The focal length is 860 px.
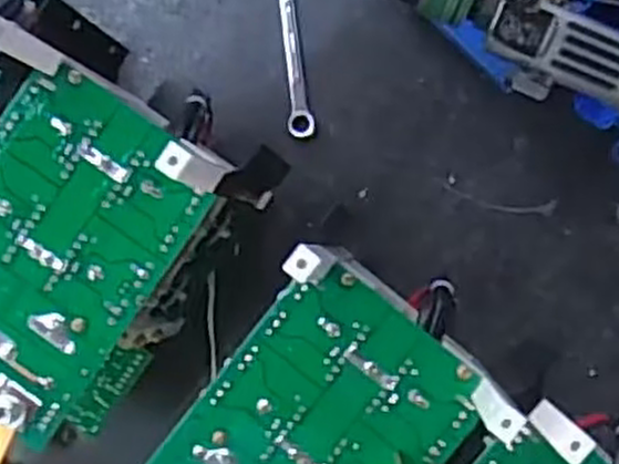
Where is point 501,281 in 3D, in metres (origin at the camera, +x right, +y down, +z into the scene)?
(0.120, 0.031, 0.536)

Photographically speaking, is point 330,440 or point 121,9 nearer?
point 330,440

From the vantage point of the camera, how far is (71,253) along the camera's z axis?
0.43 m

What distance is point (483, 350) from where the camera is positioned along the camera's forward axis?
0.53 metres

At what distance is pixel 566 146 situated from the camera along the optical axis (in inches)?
21.22

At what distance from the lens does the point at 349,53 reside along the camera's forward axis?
55.7 centimetres

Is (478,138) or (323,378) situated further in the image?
(478,138)

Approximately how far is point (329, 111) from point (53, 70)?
0.19 metres

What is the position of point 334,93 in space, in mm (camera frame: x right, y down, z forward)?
(17, -89, 555)

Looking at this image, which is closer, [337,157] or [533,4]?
[533,4]

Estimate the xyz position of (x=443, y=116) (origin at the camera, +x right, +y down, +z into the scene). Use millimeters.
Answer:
(86, -74, 547)

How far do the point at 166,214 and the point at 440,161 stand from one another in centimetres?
19.7

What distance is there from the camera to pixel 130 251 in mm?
429

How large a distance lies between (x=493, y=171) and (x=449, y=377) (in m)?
0.18

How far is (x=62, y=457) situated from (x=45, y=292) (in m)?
0.18

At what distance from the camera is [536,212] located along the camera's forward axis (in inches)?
21.22

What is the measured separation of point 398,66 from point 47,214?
0.799 ft

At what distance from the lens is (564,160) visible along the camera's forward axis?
539 millimetres

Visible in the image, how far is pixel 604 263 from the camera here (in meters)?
0.53

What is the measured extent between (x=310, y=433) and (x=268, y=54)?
0.839 feet

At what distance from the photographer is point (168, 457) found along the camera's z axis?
0.42m
